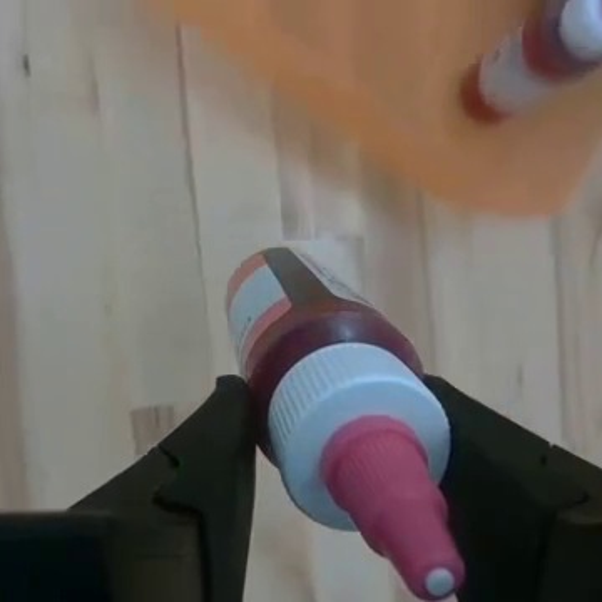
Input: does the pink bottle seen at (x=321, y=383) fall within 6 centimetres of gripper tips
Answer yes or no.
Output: yes
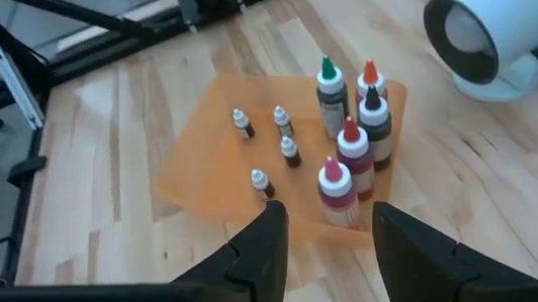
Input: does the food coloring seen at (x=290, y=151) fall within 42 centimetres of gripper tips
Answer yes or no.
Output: yes
